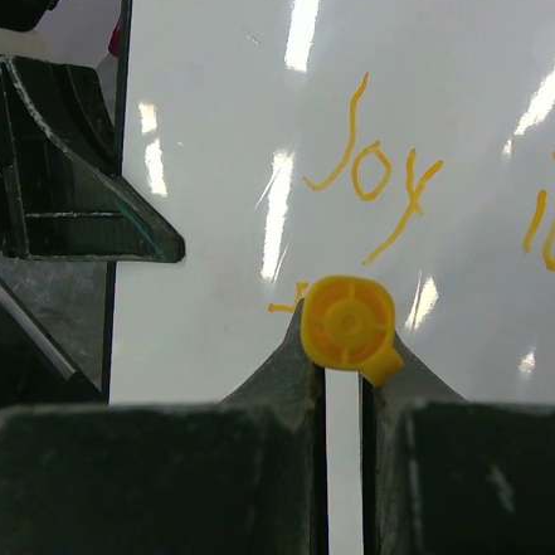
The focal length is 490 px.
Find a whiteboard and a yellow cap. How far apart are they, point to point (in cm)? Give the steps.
Whiteboard: at (524, 77), depth ≈ 17.9 cm
Yellow cap: at (347, 315), depth ≈ 7.9 cm
Offset across the image ≈ 9.8 cm
Depth offset = 17.9 − 7.9 = 10.0 cm
Distance = √(offset across the image² + depth offset²) = √(9.8² + 10.0²) = 14.0 cm
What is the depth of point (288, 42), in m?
0.208
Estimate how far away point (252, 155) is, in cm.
22.5
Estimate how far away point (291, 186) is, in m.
0.221
